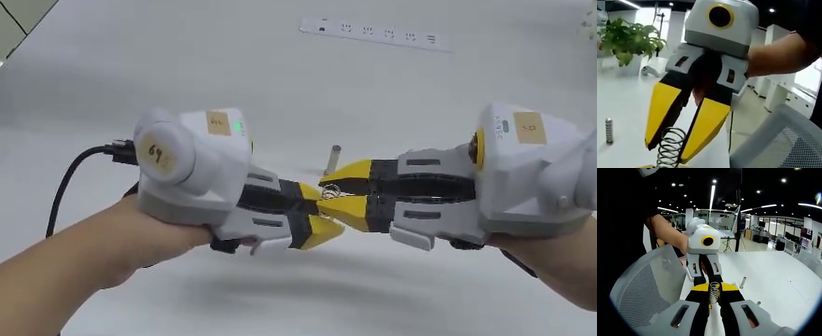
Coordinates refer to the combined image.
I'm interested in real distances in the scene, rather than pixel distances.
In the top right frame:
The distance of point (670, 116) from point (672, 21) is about 553 cm.
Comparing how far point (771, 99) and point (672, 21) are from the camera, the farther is point (672, 21).
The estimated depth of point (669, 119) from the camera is 9 cm.
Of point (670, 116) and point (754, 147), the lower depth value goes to point (670, 116).
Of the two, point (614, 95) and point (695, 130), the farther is point (614, 95).
